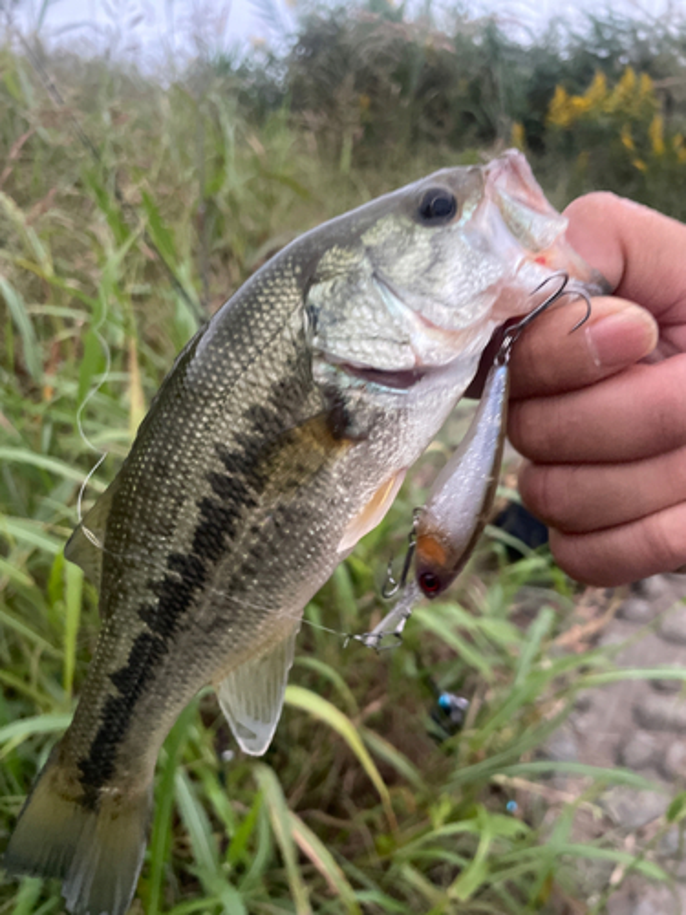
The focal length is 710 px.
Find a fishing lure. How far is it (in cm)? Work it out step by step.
Location: (461, 489)
Endpoints: (381, 646), (564, 273)
Apparent size = sqrt((564 - 381)^2 + (646 - 273)^2) = 415 px
Physical size: about 9.0 cm
Distance from the camera = focal length * physical size / apparent size = 710 * 9.0 / 415 = 15.4 cm
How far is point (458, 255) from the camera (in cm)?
16.3
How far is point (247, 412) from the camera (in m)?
0.166
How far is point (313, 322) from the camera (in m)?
0.167
